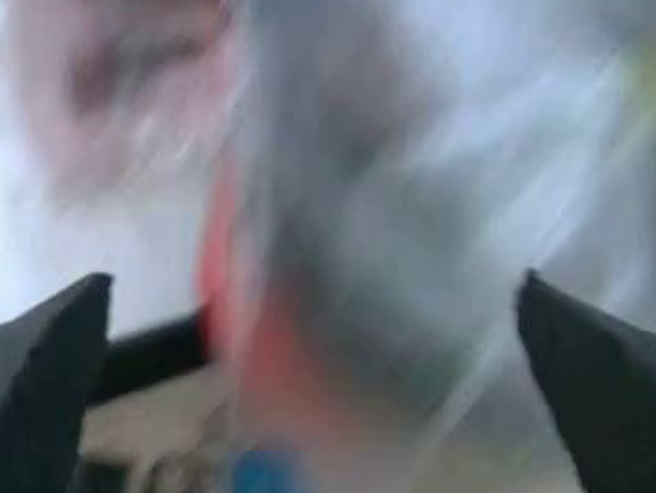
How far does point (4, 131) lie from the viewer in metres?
0.385

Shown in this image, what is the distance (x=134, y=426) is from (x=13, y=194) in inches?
7.33

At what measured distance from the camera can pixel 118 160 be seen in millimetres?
439

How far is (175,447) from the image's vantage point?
1.679ft

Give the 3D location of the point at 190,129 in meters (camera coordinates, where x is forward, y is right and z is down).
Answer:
(0.456, -0.104, -0.066)

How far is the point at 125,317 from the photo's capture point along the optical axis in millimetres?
523

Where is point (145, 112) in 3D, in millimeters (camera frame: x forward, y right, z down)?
(433, -132, -73)

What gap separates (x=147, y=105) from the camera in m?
0.432

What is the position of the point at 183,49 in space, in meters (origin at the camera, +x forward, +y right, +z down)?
(0.426, -0.103, -0.104)

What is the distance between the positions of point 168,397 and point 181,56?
0.242m

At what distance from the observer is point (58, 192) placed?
40.6cm

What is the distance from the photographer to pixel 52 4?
360 millimetres

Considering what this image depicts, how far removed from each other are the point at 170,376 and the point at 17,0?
30.2 centimetres

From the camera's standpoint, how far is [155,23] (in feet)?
1.345

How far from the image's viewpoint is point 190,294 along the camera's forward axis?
0.557m
